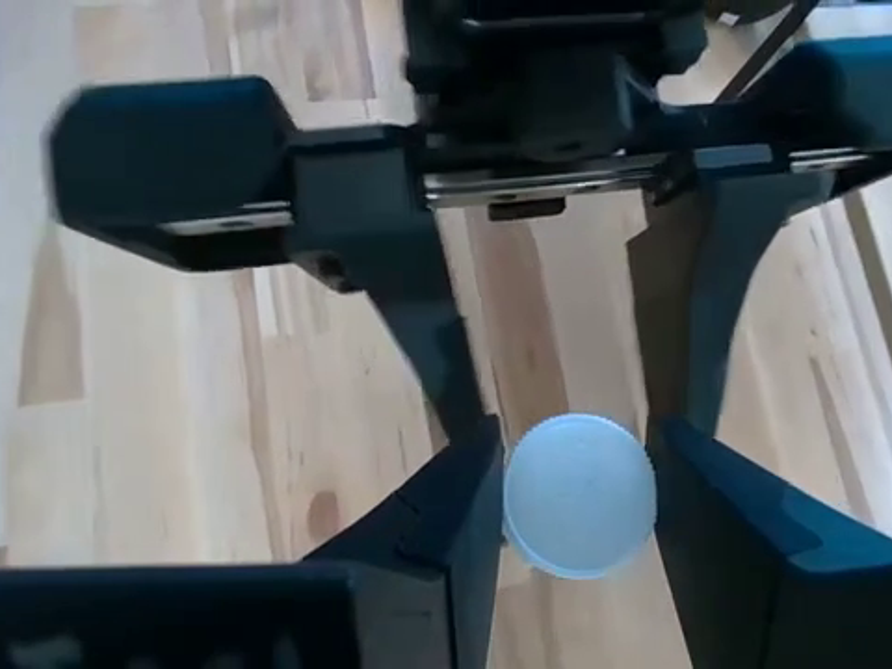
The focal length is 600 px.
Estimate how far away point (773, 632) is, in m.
0.062
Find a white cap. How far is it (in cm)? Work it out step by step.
Pixel: (578, 485)
Edge pixels: (579, 415), (579, 578)
Apparent span = 578 - 415 = 163 px
Actual span ≈ 2.6 cm
Distance = focal length × actual span / apparent span = 600 × 2.6 / 163 = 9.6 cm
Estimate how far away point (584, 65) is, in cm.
12.8
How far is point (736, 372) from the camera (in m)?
0.406
